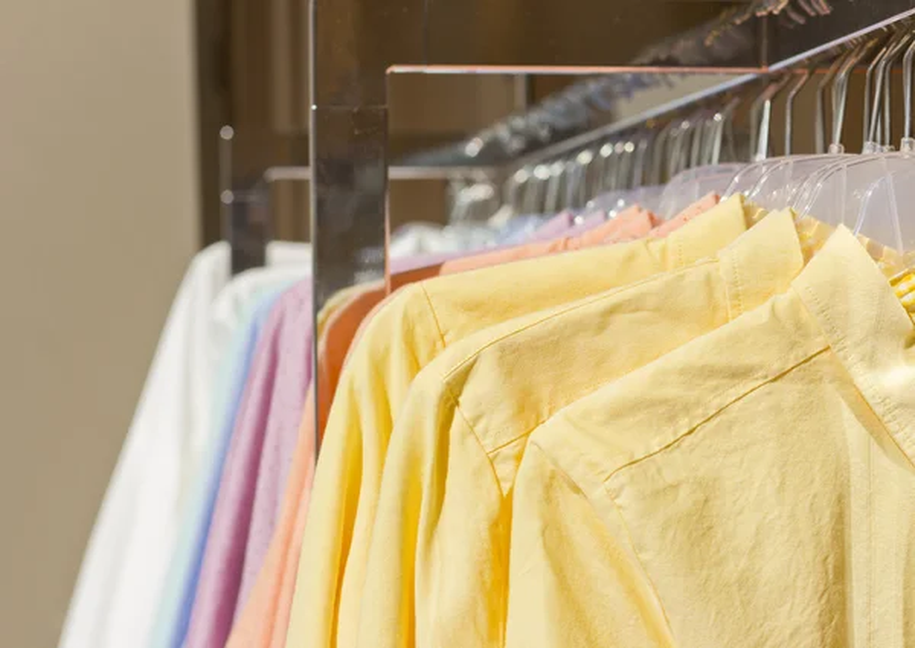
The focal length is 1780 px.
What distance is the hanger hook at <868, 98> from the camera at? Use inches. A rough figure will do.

Approximately 39 inches.

